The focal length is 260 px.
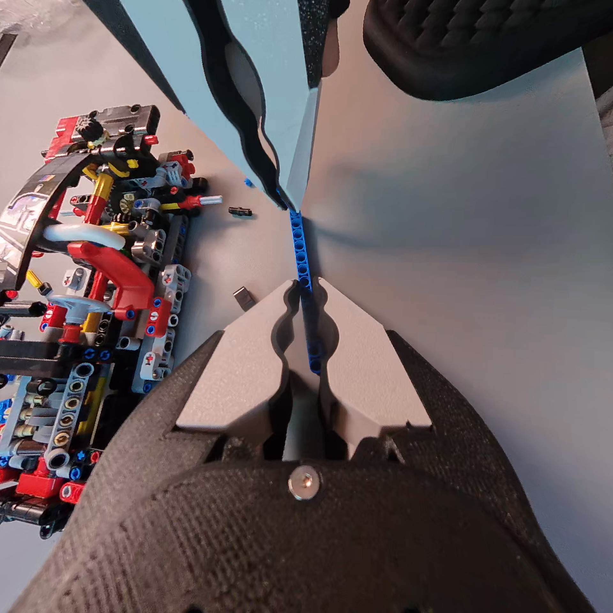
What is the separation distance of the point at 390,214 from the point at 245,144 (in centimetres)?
9.1

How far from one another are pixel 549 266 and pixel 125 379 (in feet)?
0.79

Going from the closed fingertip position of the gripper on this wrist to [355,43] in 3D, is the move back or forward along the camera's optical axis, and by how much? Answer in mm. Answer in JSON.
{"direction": "forward", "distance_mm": 51}

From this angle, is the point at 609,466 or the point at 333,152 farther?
the point at 333,152

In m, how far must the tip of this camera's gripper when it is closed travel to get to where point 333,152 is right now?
0.10

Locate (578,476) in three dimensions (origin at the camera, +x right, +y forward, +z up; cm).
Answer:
(11.3, 10.7, -7.1)

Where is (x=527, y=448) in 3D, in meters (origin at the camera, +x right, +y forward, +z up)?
(0.097, 0.113, -0.062)

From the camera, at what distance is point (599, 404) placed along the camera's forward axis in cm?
11.2

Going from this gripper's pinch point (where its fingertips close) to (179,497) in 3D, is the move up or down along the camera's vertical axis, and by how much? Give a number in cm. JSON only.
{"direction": "down", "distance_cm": 5.0}

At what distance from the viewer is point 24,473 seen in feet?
0.43

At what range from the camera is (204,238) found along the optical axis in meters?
0.18

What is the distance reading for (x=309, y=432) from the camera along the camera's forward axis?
134 millimetres

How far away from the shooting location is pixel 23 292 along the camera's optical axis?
0.675 feet

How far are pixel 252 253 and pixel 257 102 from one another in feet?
0.27

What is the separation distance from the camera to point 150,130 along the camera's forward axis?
16.0 centimetres

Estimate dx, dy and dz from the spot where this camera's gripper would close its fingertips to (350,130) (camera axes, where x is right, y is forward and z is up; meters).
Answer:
(0.031, 0.029, 0.110)

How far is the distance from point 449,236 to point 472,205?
0.02m

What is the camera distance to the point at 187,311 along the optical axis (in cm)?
16.9

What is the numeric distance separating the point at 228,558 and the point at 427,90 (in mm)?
242

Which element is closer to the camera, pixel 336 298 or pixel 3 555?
pixel 336 298

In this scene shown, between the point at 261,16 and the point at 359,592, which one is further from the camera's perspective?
the point at 261,16

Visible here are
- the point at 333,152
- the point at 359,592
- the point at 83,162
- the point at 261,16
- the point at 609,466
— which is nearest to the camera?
the point at 359,592

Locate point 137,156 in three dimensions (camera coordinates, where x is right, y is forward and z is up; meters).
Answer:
(-0.102, 0.155, 0.090)

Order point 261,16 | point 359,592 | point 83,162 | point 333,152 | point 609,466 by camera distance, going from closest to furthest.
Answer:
1. point 359,592
2. point 261,16
3. point 609,466
4. point 83,162
5. point 333,152

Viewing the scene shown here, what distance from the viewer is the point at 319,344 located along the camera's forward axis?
0.14 m

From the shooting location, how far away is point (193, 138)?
214 millimetres

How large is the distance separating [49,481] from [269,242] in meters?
0.17
